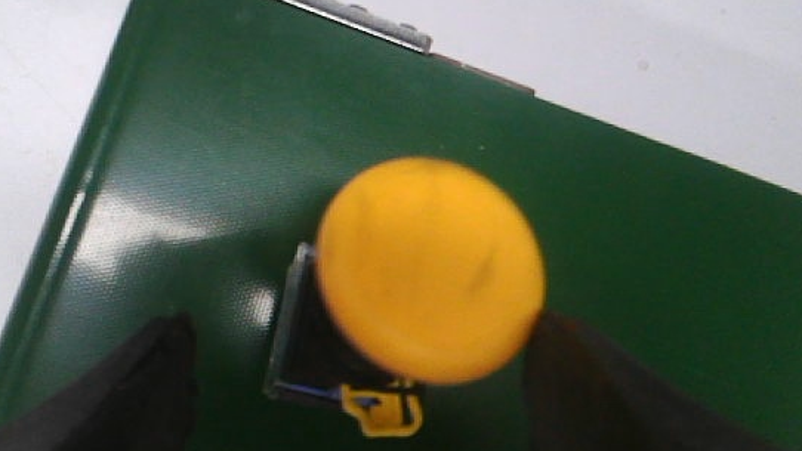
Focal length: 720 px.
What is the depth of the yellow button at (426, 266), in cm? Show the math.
Physical size ≈ 4.4 cm
Edges: (345, 185), (513, 353)
Size in the image = √((513 − 345)² + (353 − 185)²) = 238 px
Distance = focal length × physical size / size in the image = 720 × 4.4 / 238 = 13.3 cm
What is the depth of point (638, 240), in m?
0.203
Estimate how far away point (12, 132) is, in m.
0.242
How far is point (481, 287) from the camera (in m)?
0.131
